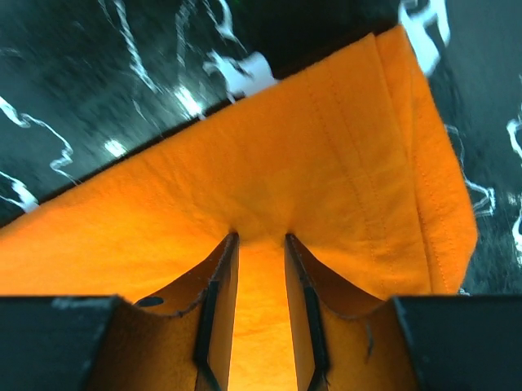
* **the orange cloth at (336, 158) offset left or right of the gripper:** right: 2.9 centimeters
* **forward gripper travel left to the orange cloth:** 0.9 centimeters
